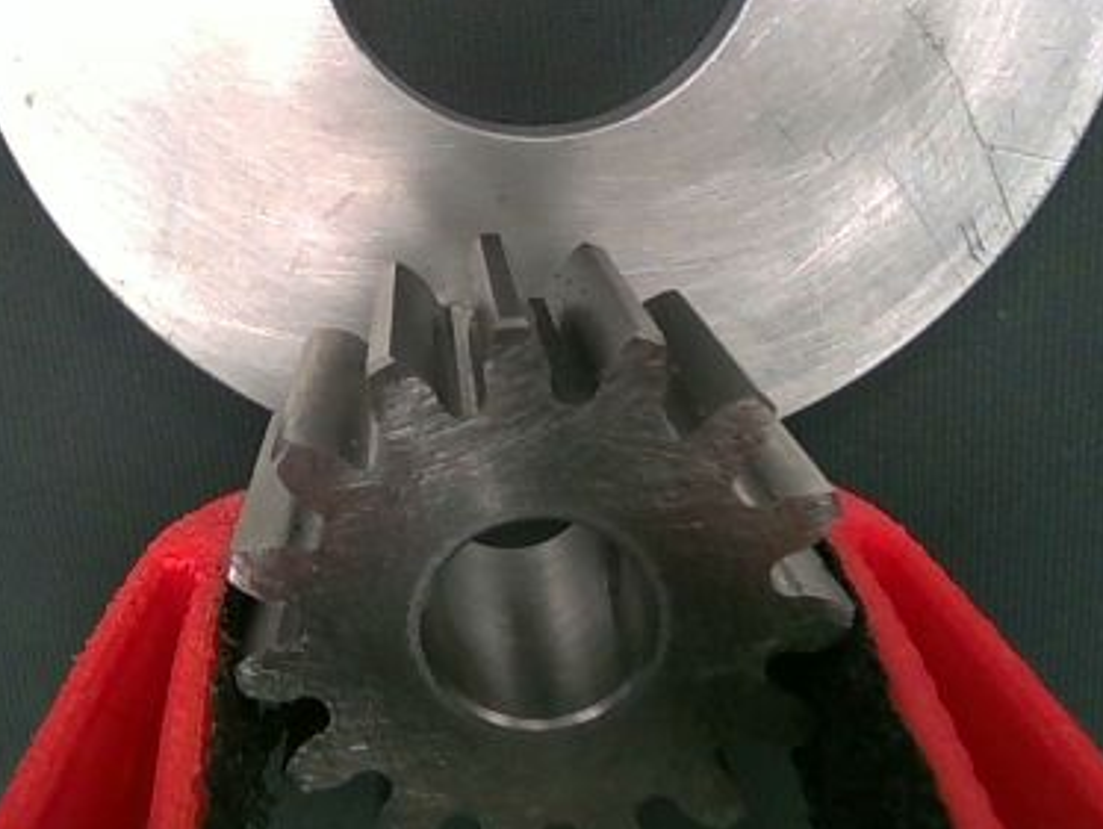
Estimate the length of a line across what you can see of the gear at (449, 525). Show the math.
True span ≈ 3.6 cm
Endpoints: (267, 444), (762, 666)
Span in pixels = sqrt((762 - 267)^2 + (666 - 444)^2) = 543 px
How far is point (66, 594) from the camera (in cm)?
15.9
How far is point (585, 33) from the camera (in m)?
0.138
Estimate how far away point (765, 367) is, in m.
0.142
